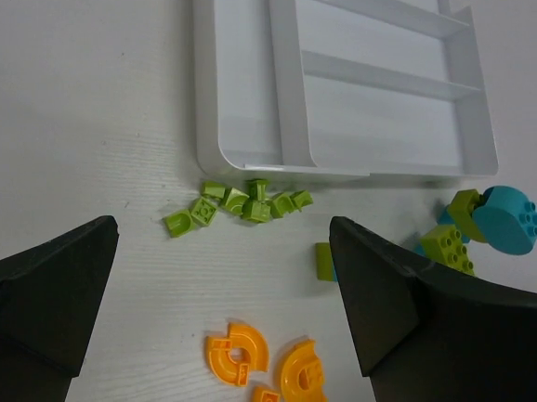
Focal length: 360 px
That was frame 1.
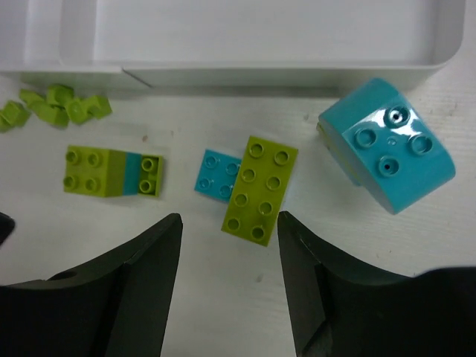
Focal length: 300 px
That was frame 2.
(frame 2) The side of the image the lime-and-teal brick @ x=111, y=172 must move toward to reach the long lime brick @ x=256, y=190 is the right.
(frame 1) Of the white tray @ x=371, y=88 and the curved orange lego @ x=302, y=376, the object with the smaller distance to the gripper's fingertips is the curved orange lego.
